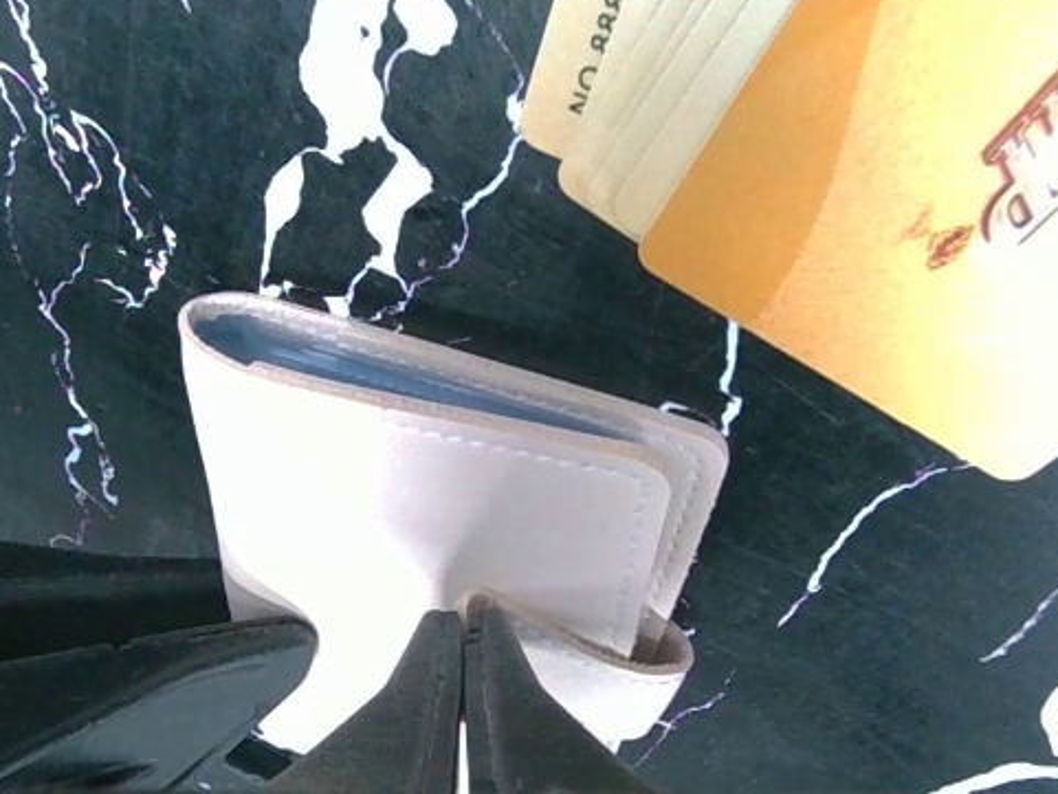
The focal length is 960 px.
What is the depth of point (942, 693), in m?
0.150
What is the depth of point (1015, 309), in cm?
9.9
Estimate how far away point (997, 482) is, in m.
0.121
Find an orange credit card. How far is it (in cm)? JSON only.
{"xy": [975, 188], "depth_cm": 9.2}
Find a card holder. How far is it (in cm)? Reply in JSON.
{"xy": [445, 473], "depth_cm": 13.8}
